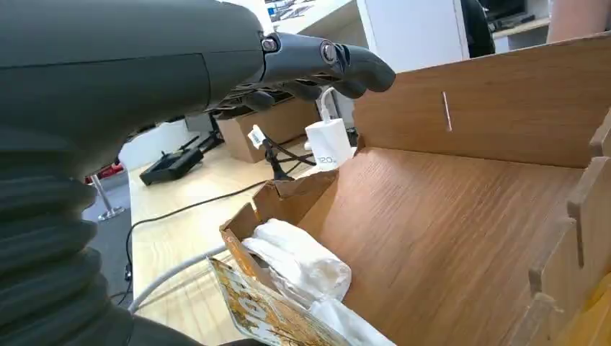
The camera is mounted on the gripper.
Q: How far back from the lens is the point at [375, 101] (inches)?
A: The z-distance from the camera to the point at [375, 101] is 8.7 in.
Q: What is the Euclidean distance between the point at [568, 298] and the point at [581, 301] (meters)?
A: The straight-line distance between the point at [568, 298] and the point at [581, 301] is 0.010 m.
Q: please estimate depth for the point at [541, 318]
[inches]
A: The estimated depth of the point at [541, 318] from the camera is 2.9 in.
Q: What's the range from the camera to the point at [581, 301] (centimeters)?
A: From the lens, the point at [581, 301] is about 9.1 cm away.
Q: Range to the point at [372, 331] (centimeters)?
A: The range from the camera to the point at [372, 331] is 13.4 cm.
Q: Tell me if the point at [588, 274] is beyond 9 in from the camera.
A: no
